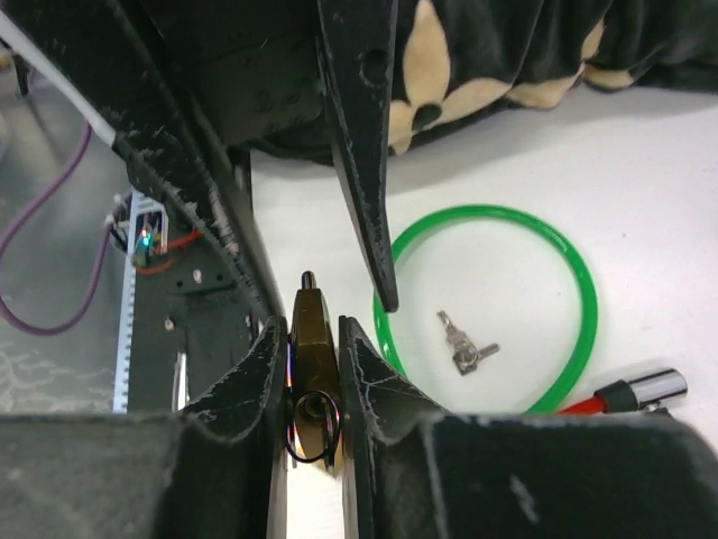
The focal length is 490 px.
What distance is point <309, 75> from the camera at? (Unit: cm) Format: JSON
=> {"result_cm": 15.4}
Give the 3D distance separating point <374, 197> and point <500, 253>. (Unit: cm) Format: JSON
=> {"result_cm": 34.3}
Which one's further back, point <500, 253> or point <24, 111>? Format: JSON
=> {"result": "point <24, 111>"}
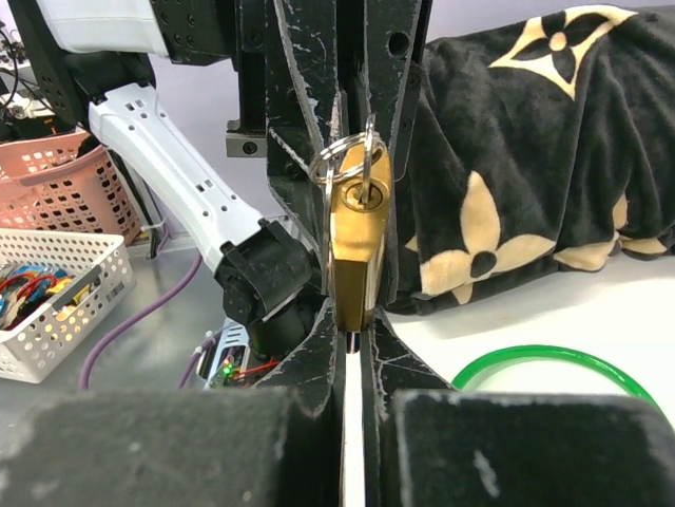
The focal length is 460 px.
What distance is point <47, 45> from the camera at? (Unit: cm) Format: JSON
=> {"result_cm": 40.1}
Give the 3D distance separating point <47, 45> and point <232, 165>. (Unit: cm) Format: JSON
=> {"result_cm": 37.5}
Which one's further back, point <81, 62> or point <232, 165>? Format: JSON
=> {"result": "point <232, 165>"}
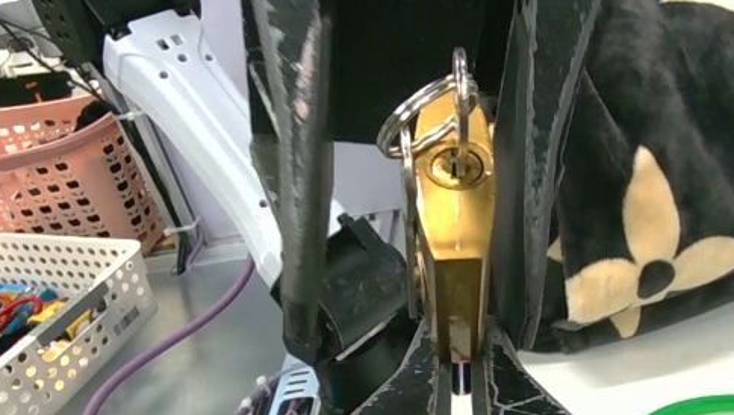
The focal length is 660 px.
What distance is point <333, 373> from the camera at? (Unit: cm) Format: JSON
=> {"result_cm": 46.9}
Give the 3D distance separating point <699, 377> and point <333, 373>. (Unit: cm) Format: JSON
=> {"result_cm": 27.2}
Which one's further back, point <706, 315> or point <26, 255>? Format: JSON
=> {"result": "point <26, 255>"}
